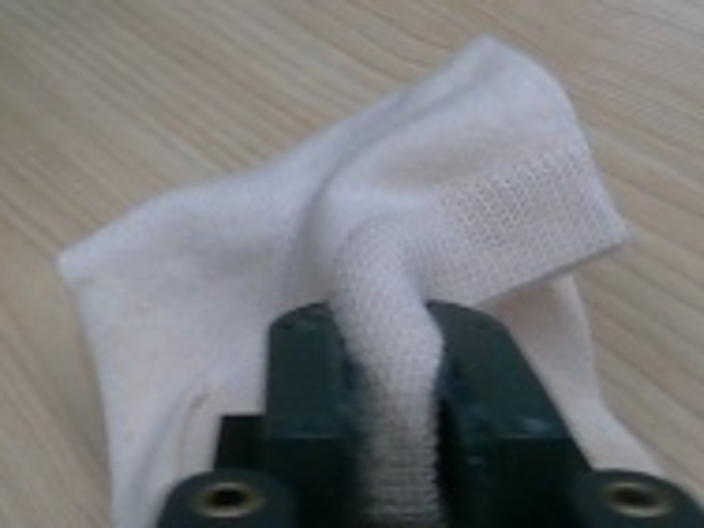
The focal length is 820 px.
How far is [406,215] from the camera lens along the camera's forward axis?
0.385 feet

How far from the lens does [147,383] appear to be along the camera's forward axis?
0.474 feet

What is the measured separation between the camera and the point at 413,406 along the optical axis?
9.0 cm

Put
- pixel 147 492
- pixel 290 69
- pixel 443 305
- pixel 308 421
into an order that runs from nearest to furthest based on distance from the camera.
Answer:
pixel 308 421
pixel 443 305
pixel 147 492
pixel 290 69

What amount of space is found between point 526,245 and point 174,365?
2.62 inches

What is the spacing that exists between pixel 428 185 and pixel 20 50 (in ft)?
0.544

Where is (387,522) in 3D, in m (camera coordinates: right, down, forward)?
(0.004, 0.028, 0.087)

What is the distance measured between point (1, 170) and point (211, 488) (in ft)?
0.531

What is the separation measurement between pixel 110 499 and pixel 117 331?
3.1 centimetres

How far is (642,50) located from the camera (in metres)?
0.234

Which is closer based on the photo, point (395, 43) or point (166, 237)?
point (166, 237)

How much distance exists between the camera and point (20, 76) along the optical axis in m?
0.231

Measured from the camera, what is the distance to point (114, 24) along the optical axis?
24.7cm

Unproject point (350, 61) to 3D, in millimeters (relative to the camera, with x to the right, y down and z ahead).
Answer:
(-1, -56, 232)

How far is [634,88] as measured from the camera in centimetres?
22.2

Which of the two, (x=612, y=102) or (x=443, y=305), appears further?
(x=612, y=102)

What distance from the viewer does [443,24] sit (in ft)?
0.796

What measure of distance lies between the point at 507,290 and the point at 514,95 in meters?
0.034

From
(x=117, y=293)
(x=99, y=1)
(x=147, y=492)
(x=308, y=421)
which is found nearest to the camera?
(x=308, y=421)

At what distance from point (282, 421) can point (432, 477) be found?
0.067 feet

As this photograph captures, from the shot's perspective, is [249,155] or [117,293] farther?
[249,155]

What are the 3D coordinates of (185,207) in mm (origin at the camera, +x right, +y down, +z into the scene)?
(-30, -10, 145)

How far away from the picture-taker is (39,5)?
0.833 feet
